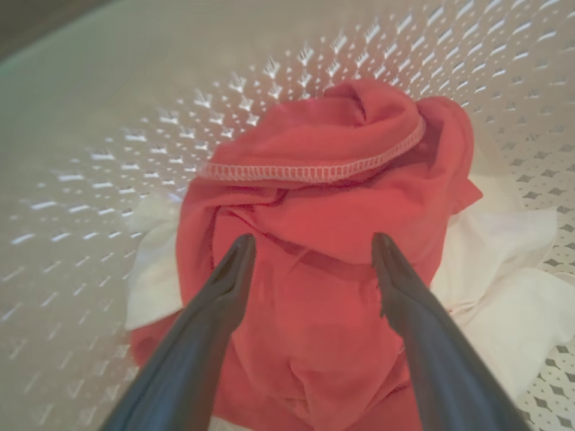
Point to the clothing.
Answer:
(324, 197)

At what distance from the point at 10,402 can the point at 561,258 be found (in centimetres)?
38.6

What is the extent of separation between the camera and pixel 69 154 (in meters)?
0.125

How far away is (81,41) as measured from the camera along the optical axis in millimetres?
135

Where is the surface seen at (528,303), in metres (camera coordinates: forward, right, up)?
(0.178, 0.162, -0.060)

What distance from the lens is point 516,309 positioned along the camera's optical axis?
0.589ft

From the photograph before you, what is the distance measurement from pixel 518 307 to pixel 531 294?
0.47 inches

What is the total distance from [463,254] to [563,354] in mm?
81

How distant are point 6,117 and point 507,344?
35.7 cm

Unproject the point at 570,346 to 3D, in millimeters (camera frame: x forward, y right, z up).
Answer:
(153, 169, -79)

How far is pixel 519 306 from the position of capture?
7.08 inches

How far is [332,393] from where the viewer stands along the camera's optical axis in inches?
5.94

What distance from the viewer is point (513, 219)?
7.08 inches

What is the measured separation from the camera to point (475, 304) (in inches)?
7.23

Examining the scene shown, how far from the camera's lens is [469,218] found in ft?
0.642
